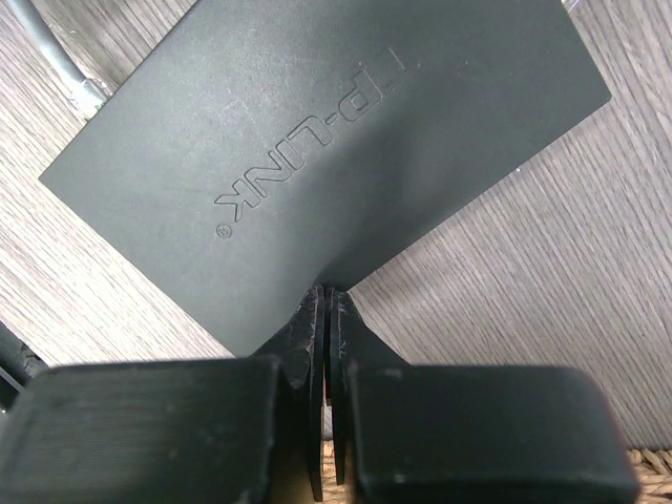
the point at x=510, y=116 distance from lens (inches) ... 4.9
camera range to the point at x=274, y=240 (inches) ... 5.7
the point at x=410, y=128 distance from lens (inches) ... 5.0
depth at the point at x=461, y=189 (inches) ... 5.3
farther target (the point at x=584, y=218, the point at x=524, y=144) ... point at x=584, y=218
